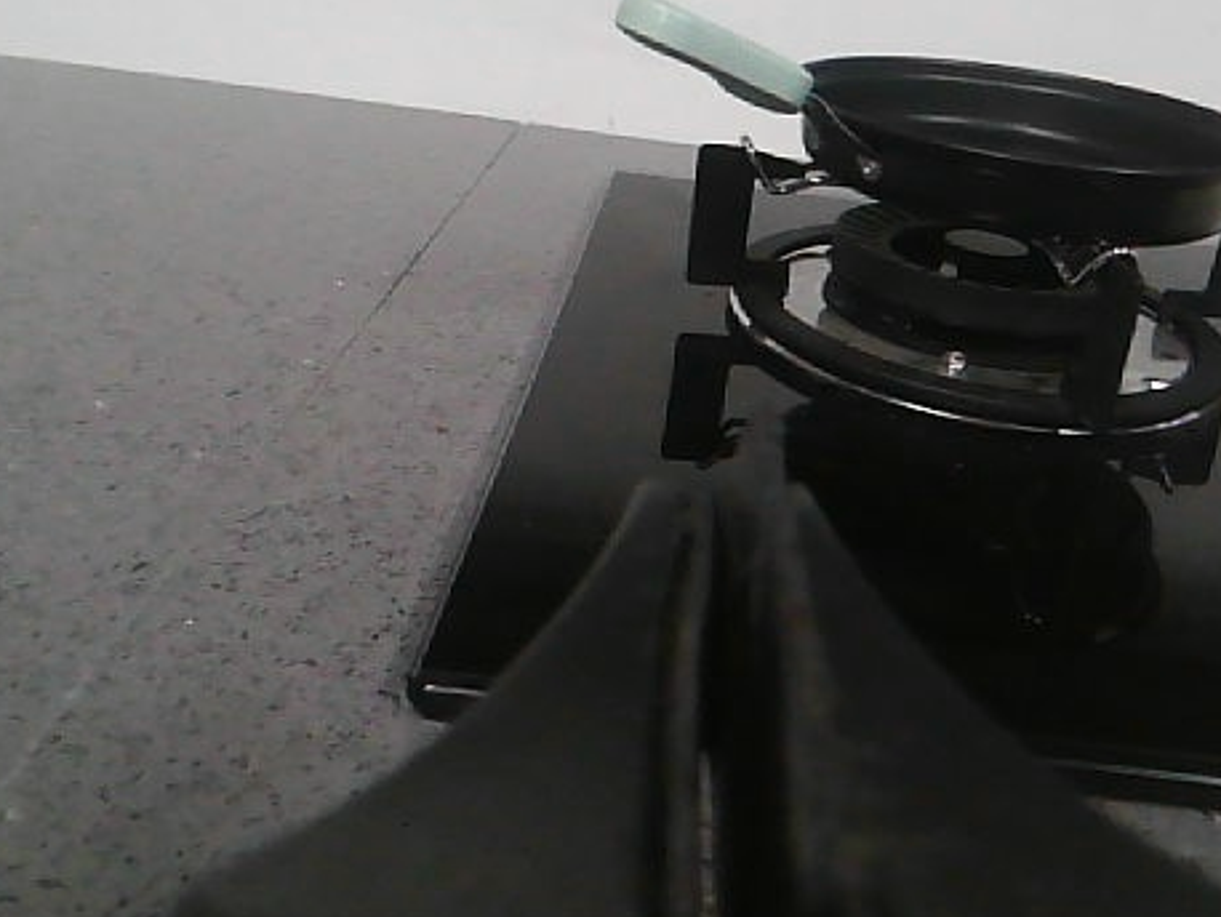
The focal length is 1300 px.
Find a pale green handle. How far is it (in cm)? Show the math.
Position in the image: (761, 75)
Edge pixels: (620, 5), (806, 98)
Size in pixels = sqrt((806 - 620)^2 + (98 - 5)^2) = 208 px
True size: about 6.2 cm
Depth = focal length * true size / size in pixels = 1300 * 6.2 / 208 = 38.8 cm
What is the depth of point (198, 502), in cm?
31.0
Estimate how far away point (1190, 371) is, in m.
0.447
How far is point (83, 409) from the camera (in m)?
0.348
